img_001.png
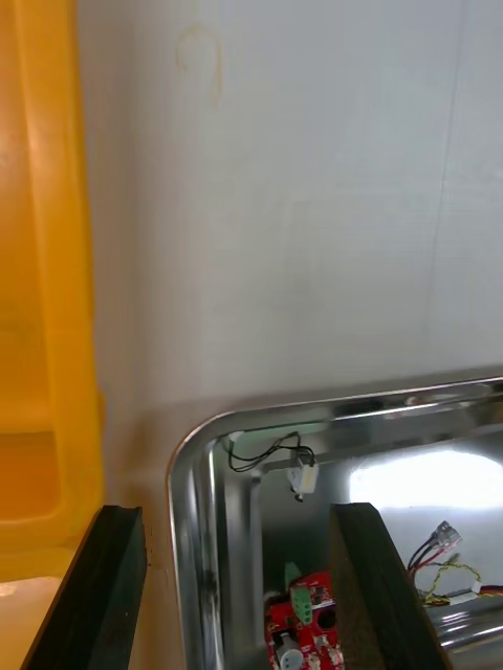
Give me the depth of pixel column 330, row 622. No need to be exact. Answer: 291 mm
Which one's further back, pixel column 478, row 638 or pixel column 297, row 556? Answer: pixel column 478, row 638
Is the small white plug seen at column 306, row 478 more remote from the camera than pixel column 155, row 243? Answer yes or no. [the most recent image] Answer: yes
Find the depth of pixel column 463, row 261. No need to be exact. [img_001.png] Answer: 258 mm
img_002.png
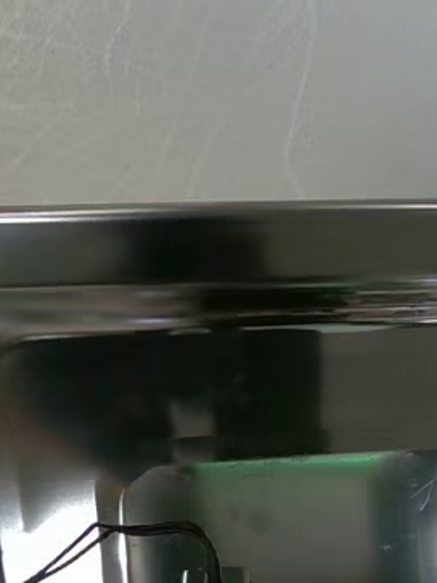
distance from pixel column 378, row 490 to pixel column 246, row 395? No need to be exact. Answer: 39 mm
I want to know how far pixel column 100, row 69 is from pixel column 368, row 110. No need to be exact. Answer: 51 mm
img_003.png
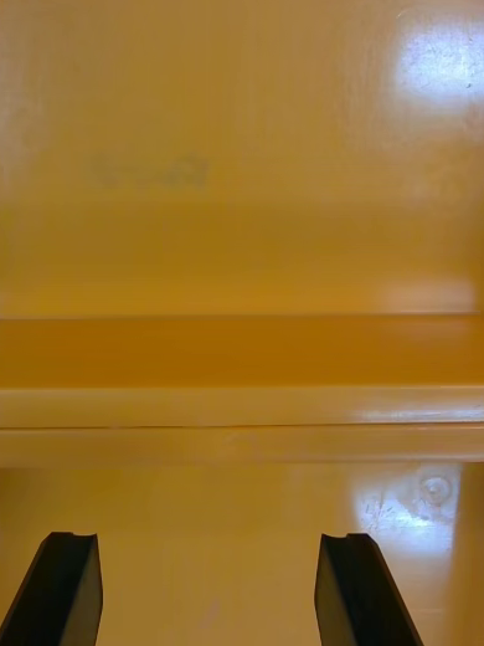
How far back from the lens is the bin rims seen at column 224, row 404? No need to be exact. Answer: 168 mm
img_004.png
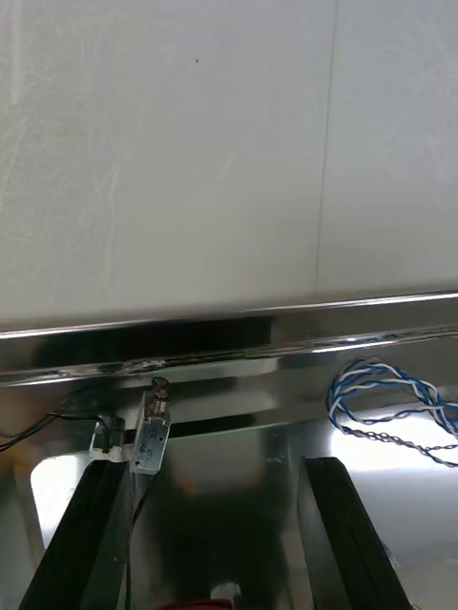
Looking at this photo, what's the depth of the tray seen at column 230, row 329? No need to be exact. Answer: 139 mm
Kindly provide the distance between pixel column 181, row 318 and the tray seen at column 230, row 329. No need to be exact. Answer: 18 mm
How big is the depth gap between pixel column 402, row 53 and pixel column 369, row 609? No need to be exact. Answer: 63 mm
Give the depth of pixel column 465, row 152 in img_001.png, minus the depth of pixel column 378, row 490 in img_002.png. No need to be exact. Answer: 99 mm
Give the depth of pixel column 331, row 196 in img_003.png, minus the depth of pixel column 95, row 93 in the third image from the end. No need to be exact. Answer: 95 mm
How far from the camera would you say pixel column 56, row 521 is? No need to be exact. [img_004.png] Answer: 144 mm
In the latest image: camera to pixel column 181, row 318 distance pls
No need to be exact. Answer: 135 mm
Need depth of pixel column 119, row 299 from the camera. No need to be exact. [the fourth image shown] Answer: 129 mm
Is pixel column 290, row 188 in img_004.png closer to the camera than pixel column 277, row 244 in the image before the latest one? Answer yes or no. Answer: yes
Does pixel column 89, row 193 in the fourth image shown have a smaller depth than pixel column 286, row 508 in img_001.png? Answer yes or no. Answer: yes
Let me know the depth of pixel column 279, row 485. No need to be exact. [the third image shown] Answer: 257 mm
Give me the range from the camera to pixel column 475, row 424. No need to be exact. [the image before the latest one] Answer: 176 mm
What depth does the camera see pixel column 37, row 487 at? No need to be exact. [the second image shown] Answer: 134 mm
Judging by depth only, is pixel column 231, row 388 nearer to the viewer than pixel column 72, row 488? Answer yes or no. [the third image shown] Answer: yes
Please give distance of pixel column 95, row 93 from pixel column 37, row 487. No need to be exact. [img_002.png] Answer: 82 mm
